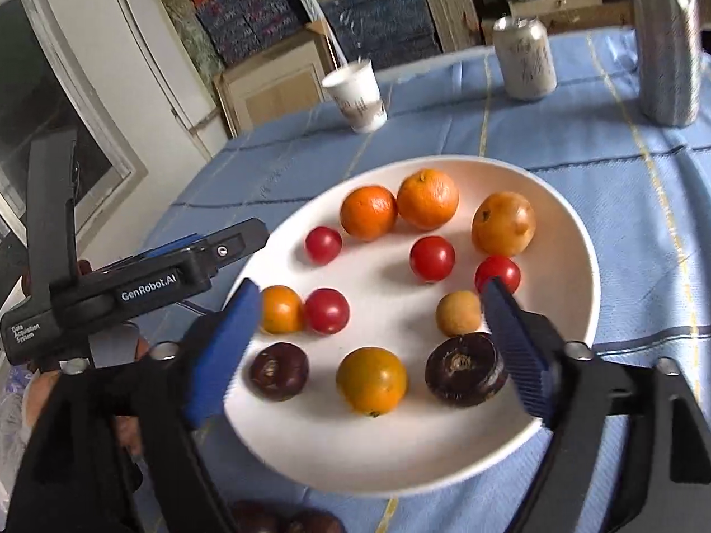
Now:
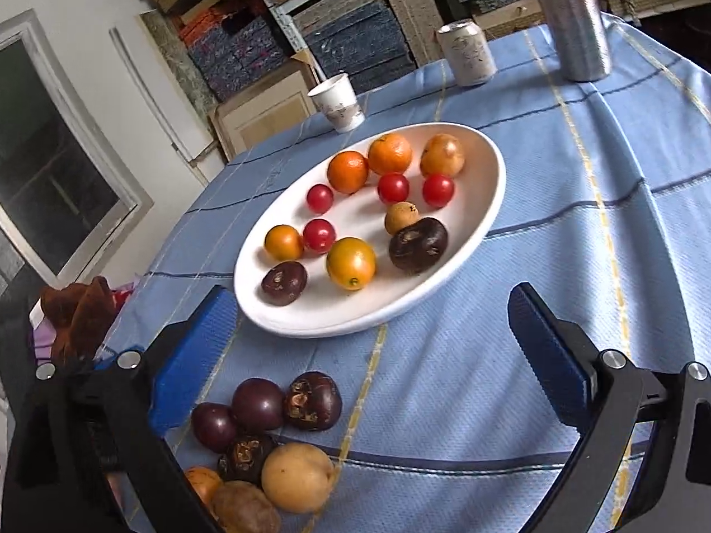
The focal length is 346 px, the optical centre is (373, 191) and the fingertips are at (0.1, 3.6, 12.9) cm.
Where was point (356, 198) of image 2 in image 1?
[377, 249]
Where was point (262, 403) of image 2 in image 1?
[259, 532]
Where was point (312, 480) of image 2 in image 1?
out of view
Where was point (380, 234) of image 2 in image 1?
[410, 321]
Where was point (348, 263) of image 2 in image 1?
[369, 391]
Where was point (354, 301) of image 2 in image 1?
[369, 435]
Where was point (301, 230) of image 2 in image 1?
[304, 298]
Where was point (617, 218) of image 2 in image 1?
[708, 355]
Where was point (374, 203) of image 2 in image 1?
[404, 266]
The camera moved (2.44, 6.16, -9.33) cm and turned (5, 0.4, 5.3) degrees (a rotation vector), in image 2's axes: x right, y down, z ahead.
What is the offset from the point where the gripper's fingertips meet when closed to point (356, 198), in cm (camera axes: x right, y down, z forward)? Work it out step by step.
In image 1: (377, 249)
Lens distortion: small
With the camera's turn undone = (377, 249) rotated by (-5, -0.4, -5.3) degrees = (381, 280)
Shift in y = 280 - 198 = 82 px
Pixels from centre = 280 - 191 = 89 px
Depth = (focal length · move down - pixels from centre · move ahead) / shift = (346 · 6.16 - 89 · (-9.33)) / 82 = (2131.36 - (-830.37)) / 82 = 2961.73 / 82 = 36.1 cm
Right of the camera = (x - centre x) · depth / focal length = (356 - 373) · 36.1 / 346 = -1.8 cm
Down from the camera = (y - centre y) · depth / focal length = (198 - 191) · 36.1 / 346 = 0.7 cm
From the fingertips = (right, down, depth) - fingertips = (-1.8, 0.7, 36.1) - (0.1, 3.6, 12.9) = (-1.9, -2.9, 23.2) cm
If I closed now, would that point be between the fingertips? no
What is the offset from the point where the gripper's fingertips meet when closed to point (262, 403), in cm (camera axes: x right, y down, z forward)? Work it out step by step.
In image 1: (259, 532)
Lens distortion: too large to triangulate
Depth by eye ≈ 17.8 cm
Right of the camera ≈ -6.9 cm
Down from the camera ≈ 13.3 cm
From the fingertips = (right, down, depth) - fingertips = (-6.9, 13.3, 17.8) - (0.1, 3.6, 12.9) = (-7.0, 9.7, 4.9) cm
If I closed now, would that point be between the fingertips? no
